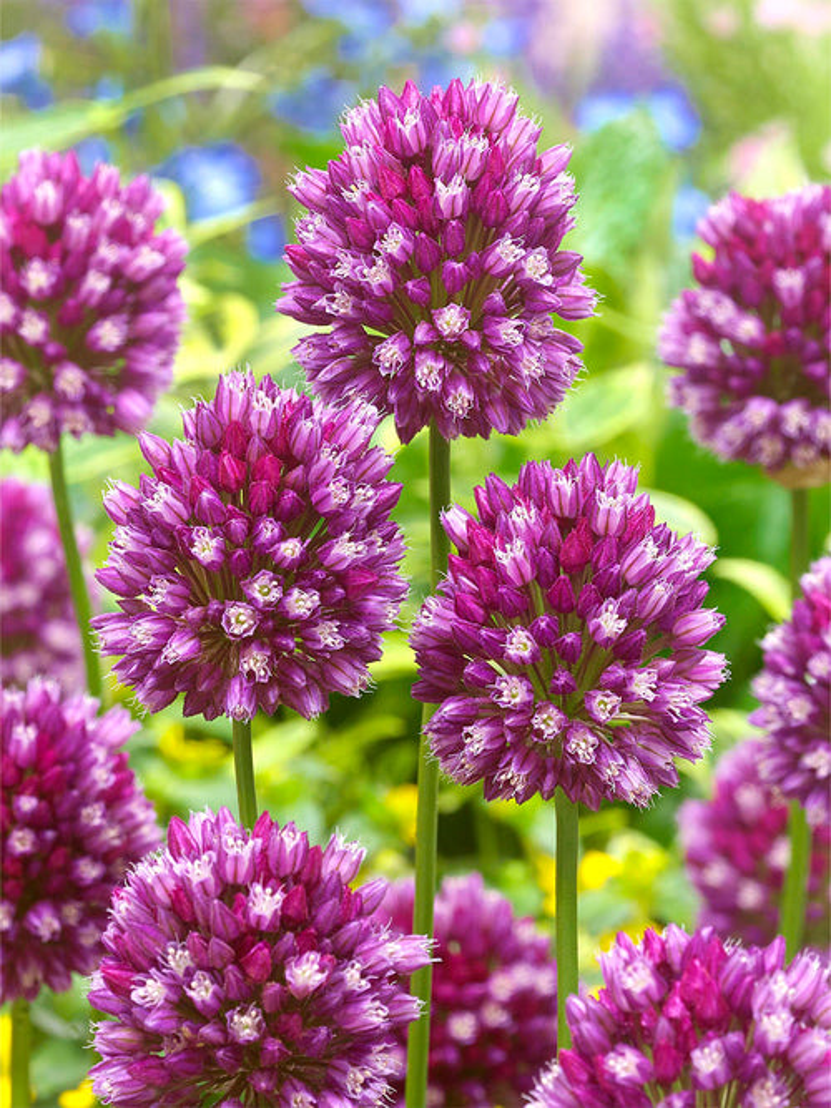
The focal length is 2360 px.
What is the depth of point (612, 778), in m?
0.260
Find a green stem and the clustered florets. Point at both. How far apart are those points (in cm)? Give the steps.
Green stem: pixel (796, 811), depth ≈ 33.9 cm
Clustered florets: pixel (441, 263), depth ≈ 26.8 cm
Difference in the image plane ≈ 8.7 cm
Depth difference = 33.9 - 26.8 = 7.1 cm
Straight-line distance = sqrt(difference in the image plane^2 + depth difference^2) = sqrt(8.7^2 + 7.1^2) = 11.2 cm
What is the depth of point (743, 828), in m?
0.415
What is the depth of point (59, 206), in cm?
33.8
